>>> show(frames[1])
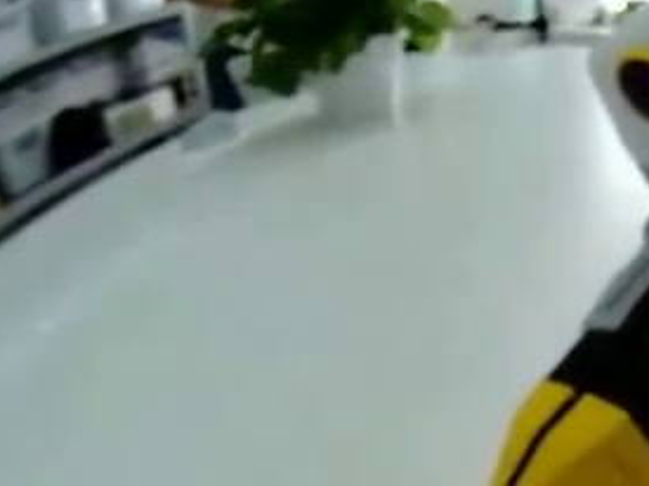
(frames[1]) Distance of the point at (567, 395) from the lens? around 4.3 in
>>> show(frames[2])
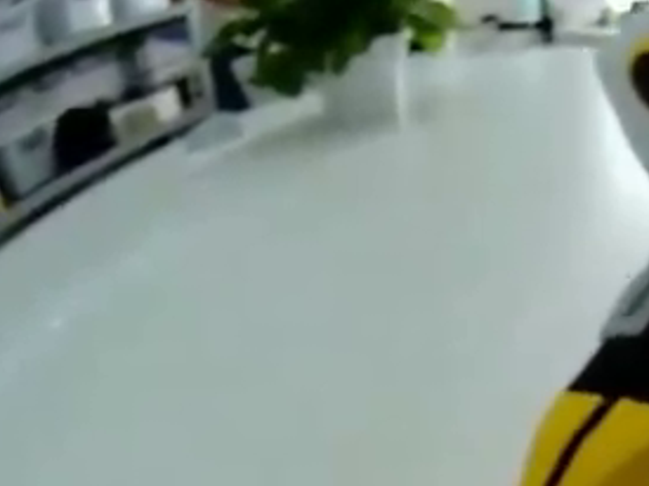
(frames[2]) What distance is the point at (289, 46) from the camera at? around 27.8 in
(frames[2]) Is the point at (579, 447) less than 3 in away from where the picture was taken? no
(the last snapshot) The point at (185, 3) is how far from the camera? around 84.4 in
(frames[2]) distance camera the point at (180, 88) around 105.4 in
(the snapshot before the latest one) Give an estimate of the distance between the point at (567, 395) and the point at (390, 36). around 27.9 in
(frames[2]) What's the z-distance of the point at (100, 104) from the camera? around 77.2 in
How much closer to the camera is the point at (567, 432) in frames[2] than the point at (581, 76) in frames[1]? 30.1 in
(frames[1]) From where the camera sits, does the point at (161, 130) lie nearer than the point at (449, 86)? no
